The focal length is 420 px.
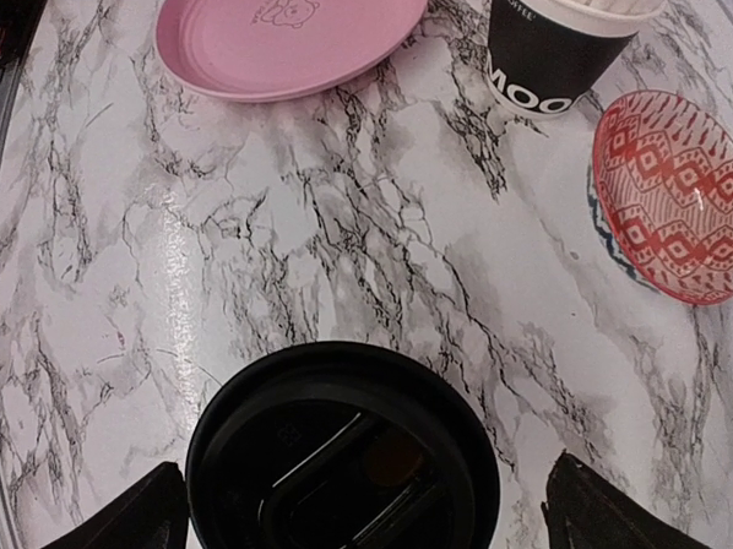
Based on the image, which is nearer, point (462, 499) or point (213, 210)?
point (462, 499)

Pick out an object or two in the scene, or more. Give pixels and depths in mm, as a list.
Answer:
- black lid [343,465]: 95 mm

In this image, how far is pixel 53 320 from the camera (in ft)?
0.770

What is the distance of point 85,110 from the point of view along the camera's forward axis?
269 mm

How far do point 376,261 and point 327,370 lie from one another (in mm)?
127

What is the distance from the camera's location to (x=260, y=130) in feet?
0.820

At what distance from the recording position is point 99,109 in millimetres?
268

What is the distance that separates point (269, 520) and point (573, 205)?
22.5cm

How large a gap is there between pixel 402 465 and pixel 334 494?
0.019 metres

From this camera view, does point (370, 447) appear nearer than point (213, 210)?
Yes

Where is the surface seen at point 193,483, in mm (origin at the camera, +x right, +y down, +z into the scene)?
(-46, 55, 96)

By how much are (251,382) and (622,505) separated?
94mm

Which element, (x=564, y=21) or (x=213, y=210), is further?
(x=213, y=210)

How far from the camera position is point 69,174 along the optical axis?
0.258 metres

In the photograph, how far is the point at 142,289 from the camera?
234mm

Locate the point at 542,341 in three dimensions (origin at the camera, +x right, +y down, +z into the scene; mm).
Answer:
(95, 36, 214)

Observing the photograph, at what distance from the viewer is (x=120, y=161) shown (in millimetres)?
255

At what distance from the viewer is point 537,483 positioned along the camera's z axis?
0.198m
